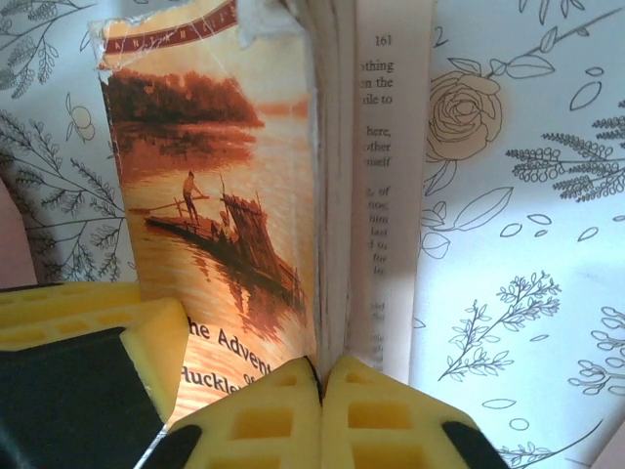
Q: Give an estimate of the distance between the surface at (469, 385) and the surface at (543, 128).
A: About 94 mm
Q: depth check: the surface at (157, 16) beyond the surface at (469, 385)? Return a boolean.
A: False
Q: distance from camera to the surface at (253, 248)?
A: About 117 mm
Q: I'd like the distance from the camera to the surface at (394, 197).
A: About 121 mm
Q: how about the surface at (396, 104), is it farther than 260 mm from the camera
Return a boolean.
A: False
